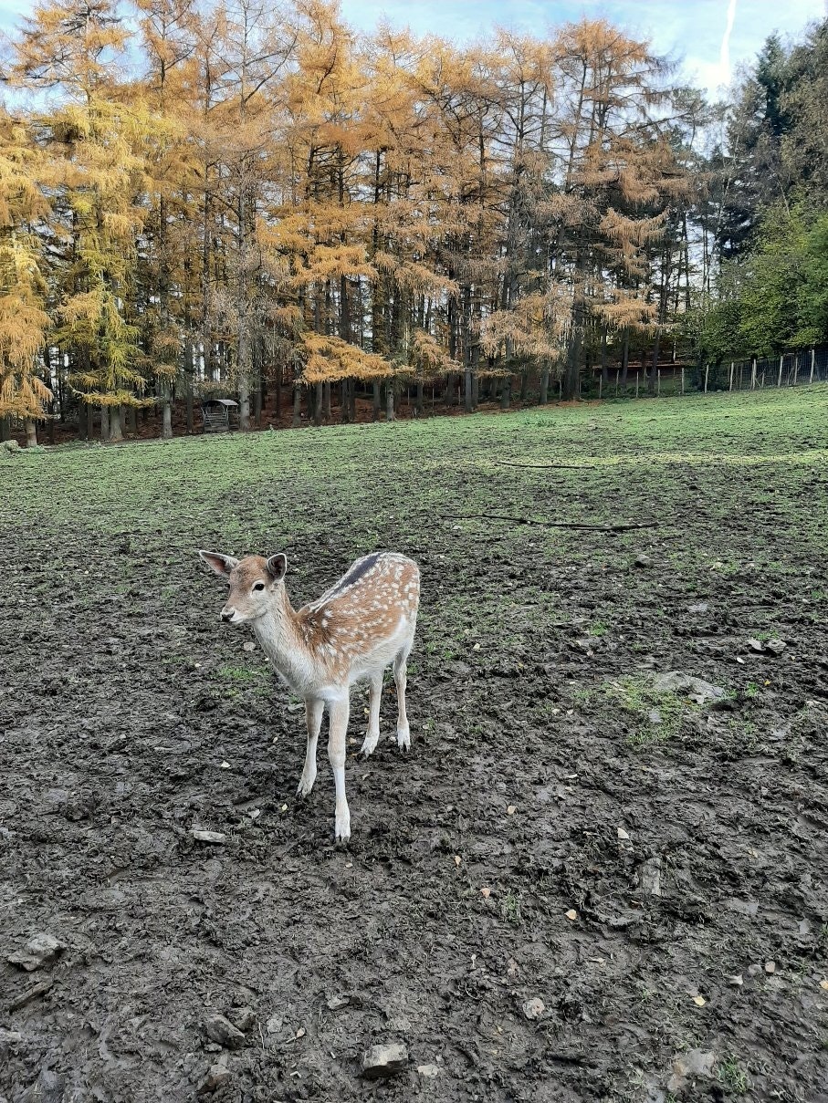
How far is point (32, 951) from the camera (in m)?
2.09
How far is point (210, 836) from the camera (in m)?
2.64
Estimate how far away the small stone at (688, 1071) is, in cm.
168.8
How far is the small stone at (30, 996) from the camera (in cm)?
196.8
